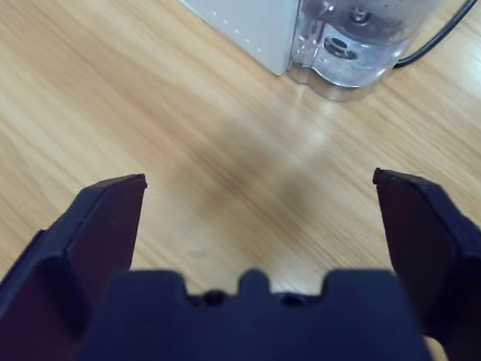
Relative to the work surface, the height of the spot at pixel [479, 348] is 7.0 inches.
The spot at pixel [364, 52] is 2.6 inches above the work surface.
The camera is 10.1 inches above the work surface.
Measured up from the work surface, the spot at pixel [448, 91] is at 0.0 inches.
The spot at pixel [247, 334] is 8.1 inches above the work surface.
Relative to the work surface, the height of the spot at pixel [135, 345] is 8.1 inches.
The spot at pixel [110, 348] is 8.1 inches above the work surface.
